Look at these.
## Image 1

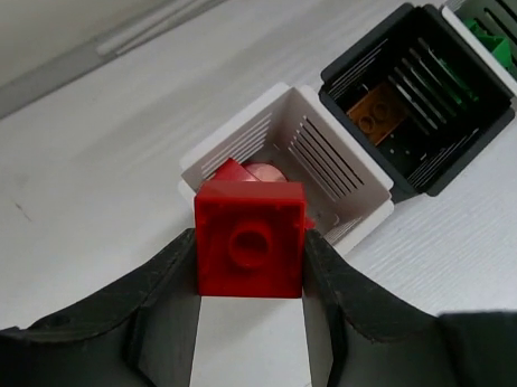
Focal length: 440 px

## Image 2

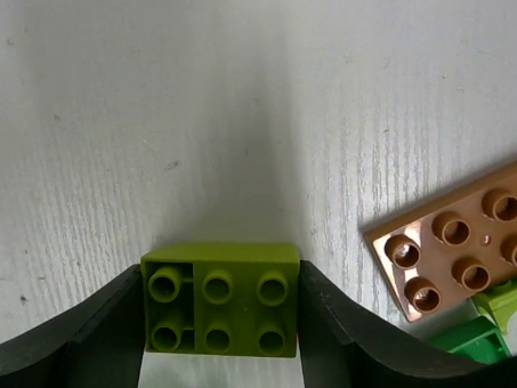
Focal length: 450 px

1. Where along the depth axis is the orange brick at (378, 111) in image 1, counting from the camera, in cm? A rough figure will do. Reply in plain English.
Roughly 31 centimeters.
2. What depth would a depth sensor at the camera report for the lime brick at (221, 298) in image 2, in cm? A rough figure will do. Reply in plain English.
Looks like 13 centimeters.
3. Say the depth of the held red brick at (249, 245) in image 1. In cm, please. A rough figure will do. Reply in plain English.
13 centimeters, roughly.
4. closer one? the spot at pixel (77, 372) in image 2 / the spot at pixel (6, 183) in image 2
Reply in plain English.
That's the spot at pixel (77, 372) in image 2.
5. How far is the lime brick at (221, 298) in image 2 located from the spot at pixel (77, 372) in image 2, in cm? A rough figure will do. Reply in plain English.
It's about 7 centimeters.
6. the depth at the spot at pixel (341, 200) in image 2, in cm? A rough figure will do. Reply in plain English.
It's 15 centimeters away.
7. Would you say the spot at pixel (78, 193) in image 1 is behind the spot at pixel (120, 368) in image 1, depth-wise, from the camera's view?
Yes
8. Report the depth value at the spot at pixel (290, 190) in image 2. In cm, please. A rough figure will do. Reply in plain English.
15 centimeters, roughly.
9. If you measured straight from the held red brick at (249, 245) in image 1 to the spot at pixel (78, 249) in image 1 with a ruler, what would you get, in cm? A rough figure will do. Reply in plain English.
About 21 centimeters, straight-line.
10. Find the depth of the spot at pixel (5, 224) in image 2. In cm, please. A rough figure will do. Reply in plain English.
The spot at pixel (5, 224) in image 2 sits about 15 centimeters away.
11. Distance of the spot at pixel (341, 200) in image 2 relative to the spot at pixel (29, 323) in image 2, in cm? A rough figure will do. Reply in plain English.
Looks like 12 centimeters.
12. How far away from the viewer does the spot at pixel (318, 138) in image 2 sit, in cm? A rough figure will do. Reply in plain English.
About 14 centimeters from the camera.
